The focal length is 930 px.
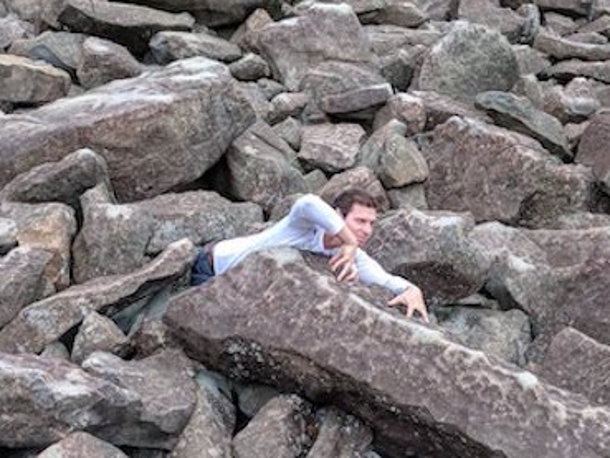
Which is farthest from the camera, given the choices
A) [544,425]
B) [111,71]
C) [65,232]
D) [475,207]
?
[111,71]

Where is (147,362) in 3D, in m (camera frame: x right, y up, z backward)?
(-0.63, -0.53, -3.73)

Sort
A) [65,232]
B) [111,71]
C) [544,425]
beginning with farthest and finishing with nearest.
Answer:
1. [111,71]
2. [65,232]
3. [544,425]

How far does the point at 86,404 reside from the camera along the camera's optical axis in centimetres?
309

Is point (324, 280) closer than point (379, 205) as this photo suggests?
Yes

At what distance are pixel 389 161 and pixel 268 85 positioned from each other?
1794 mm

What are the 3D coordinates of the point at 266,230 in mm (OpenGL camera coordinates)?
(-177, -6, -4297)

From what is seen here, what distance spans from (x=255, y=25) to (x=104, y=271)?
3.68 m

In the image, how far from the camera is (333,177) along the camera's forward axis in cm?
556

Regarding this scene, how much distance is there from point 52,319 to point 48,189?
115cm

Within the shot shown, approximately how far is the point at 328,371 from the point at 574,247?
171 cm

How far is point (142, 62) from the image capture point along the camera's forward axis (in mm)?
6978

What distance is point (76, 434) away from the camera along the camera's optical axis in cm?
307

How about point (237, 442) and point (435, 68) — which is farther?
point (435, 68)

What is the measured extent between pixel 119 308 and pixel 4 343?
1.70 feet

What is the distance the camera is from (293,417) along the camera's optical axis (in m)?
3.59

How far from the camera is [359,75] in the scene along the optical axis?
6.61 metres

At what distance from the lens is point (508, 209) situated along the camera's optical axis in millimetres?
5281

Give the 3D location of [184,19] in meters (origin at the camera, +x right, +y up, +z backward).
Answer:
(-0.95, 1.66, -7.25)

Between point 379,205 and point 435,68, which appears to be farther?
point 435,68

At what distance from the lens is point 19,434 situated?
3.03m

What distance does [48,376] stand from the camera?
122 inches

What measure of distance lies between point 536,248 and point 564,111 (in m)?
2.32
